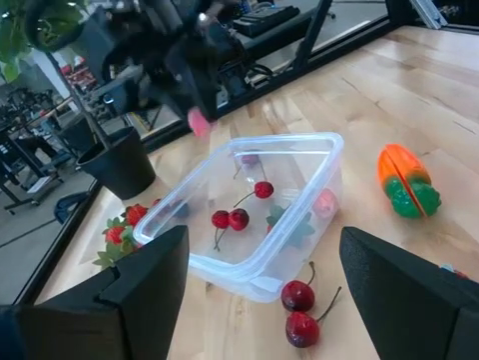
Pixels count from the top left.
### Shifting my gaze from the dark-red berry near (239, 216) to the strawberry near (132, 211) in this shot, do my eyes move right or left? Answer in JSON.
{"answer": "left"}

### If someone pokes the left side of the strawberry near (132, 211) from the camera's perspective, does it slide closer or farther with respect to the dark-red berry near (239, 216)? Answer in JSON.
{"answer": "closer"}

